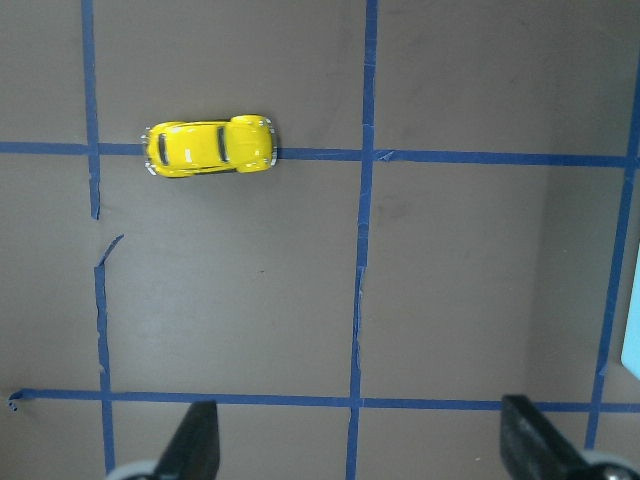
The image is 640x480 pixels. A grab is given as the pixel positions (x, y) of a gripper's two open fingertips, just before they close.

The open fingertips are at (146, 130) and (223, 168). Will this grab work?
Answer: No

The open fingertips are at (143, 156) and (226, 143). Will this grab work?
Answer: No

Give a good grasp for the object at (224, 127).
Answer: [[206, 110], [215, 185]]

